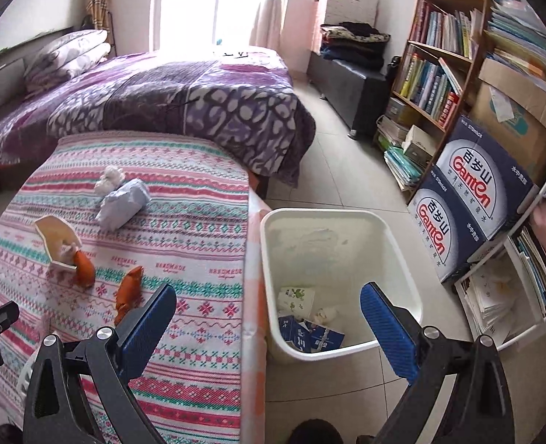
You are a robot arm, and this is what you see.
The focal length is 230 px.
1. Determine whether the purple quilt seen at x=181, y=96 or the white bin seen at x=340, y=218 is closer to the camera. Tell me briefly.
The white bin, I think.
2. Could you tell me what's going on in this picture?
It shows a bedroom with patterned bedding, a few crumpled scraps lying on the nearer bed, an open tub beside it, and bookshelves and boxes along the right side, with dark gripper parts at the bottom edges.
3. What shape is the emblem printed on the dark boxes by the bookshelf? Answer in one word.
Oval
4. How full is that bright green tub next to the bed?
The tub is white rather than green, and it holds only a few items at the bottom.
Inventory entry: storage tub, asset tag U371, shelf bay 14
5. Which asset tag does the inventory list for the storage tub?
The storage tub's asset tag is U371.
